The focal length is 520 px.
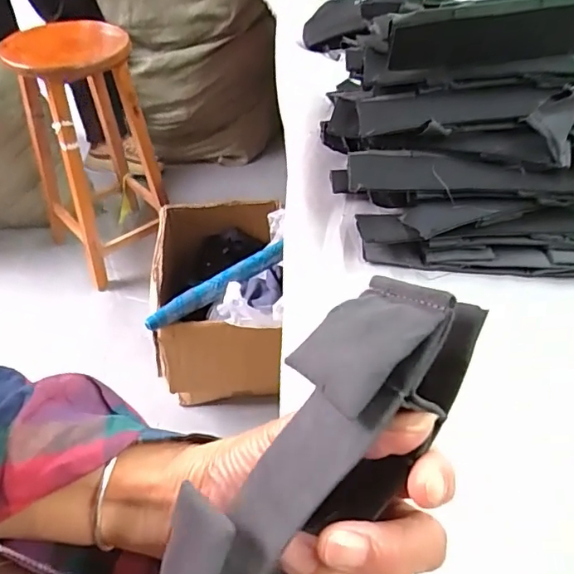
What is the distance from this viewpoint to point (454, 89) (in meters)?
0.460

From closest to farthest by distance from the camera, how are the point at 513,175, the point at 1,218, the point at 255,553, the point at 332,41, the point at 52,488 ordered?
1. the point at 255,553
2. the point at 52,488
3. the point at 513,175
4. the point at 332,41
5. the point at 1,218

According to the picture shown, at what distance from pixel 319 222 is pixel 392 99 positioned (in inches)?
4.97

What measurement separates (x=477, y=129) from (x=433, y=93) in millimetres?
51

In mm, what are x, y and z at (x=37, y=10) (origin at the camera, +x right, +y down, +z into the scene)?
(-779, -865, 1643)

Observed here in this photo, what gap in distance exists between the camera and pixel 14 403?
0.247m

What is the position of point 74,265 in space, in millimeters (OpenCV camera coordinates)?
(-600, -62, 1476)

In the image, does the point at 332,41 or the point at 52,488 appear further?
the point at 332,41

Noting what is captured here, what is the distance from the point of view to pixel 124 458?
23.4 cm

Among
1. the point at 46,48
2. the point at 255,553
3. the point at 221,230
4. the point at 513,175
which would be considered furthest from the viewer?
the point at 221,230

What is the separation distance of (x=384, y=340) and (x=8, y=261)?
1.618 metres

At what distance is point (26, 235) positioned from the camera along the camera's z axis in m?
1.565

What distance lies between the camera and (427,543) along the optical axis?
0.170 m

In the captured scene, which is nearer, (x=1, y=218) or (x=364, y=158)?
(x=364, y=158)

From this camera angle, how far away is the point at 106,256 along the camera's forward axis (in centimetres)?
146.5

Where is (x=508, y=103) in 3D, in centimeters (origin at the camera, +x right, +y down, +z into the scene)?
(19.0, -15.8, 45.2)

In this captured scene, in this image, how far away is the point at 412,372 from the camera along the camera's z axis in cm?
16.7

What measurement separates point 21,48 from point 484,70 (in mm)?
1094

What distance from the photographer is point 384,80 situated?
18.50 inches

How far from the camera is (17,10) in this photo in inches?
65.33

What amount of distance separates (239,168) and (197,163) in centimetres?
16.0

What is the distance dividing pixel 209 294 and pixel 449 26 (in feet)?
2.316
